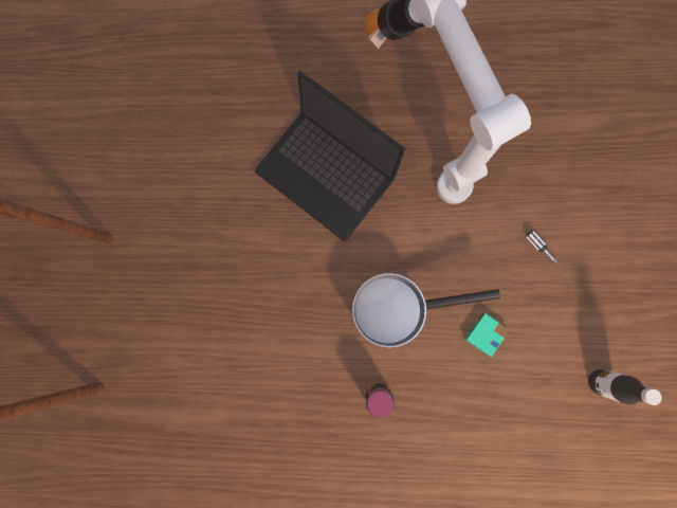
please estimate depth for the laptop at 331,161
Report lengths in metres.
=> 1.33 m
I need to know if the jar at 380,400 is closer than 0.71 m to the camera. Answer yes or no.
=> no
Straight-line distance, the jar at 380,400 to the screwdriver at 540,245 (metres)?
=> 0.54 m
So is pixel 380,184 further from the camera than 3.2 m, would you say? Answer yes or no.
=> no
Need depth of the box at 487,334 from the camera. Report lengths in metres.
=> 1.24 m
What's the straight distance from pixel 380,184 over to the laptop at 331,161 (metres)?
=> 0.14 m
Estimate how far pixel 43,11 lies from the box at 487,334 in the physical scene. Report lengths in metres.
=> 1.47 m
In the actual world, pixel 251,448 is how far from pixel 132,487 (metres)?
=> 0.31 m
